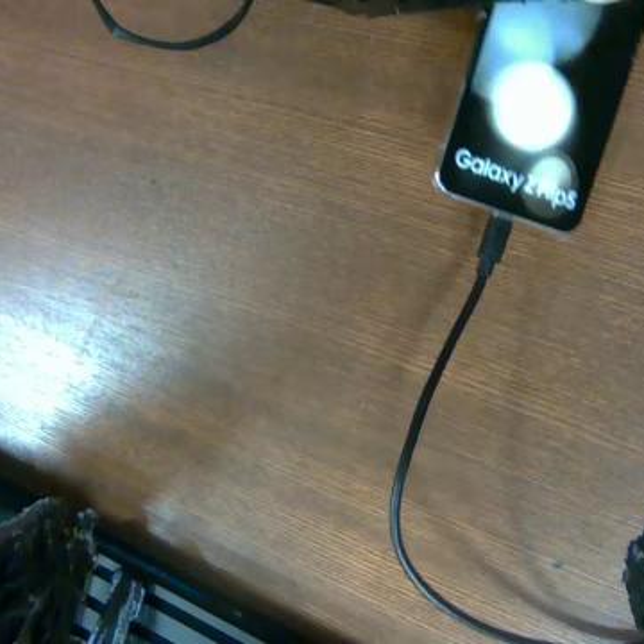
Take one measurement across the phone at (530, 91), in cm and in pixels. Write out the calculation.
Real size ~ 6.3 cm
Endpoints: (470, 71), (614, 119)
Apparent size = sqrt((614 - 470)**2 + (119 - 71)**2) = 152 px
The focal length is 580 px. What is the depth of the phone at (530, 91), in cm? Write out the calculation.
Distance = focal length * real size / apparent size = 580 * 6.3 / 152 = 24.0 cm
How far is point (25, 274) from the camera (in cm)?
35.3
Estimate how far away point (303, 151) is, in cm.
29.6
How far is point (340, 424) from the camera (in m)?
0.294
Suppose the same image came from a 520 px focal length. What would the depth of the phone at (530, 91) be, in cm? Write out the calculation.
Distance = focal length * real size / apparent size = 520 * 6.3 / 152 = 21.6 cm
